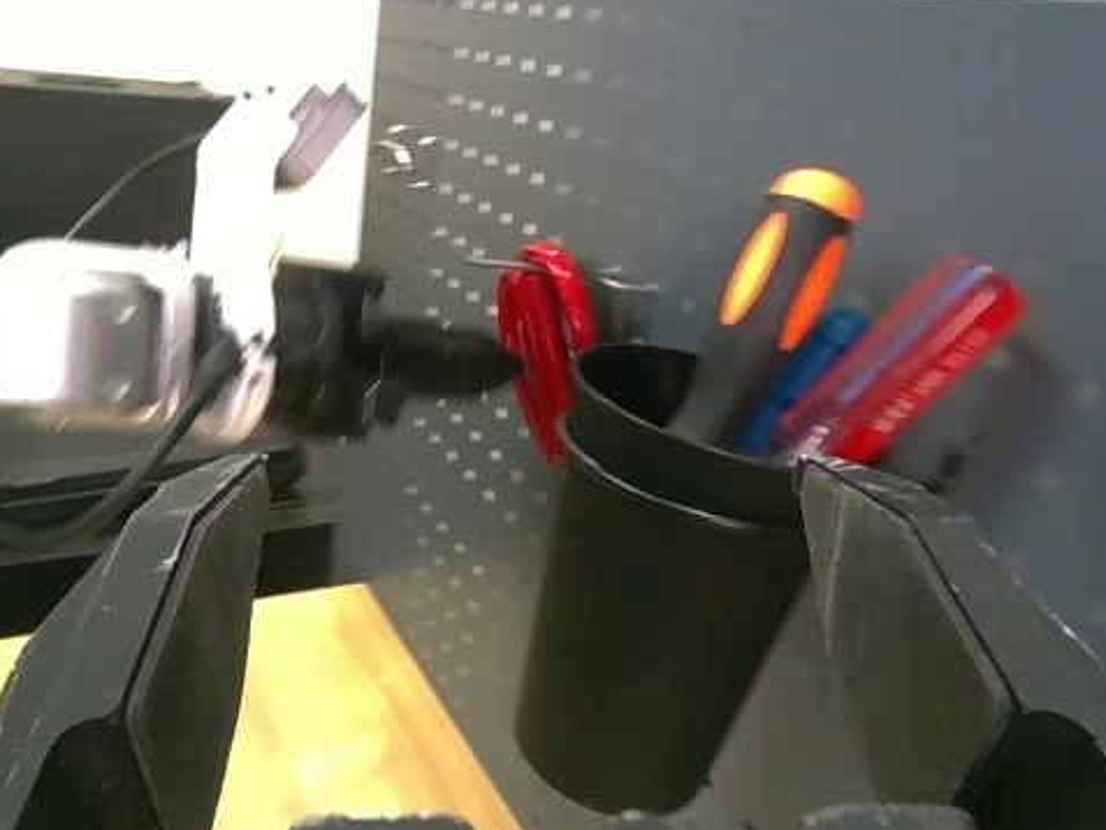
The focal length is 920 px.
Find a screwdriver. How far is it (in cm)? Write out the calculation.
Location: (794, 251)
Edges: (726, 290), (811, 328)
Apparent size = √((811 − 726)² + (328 − 290)²) = 93 px
Physical size ≈ 2.4 cm
Distance = focal length × physical size ÷ apparent size = 920 × 2.4 ÷ 93 = 23.7 cm
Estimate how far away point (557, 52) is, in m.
0.415
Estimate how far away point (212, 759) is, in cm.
10.0
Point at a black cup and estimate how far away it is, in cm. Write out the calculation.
Location: (675, 564)
Edges: (546, 565), (788, 606)
Apparent size = √((788 − 546)² + (606 − 565)²) = 245 px
Physical size ≈ 6.3 cm
Distance = focal length × physical size ÷ apparent size = 920 × 6.3 ÷ 245 = 23.7 cm
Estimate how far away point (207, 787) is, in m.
0.098
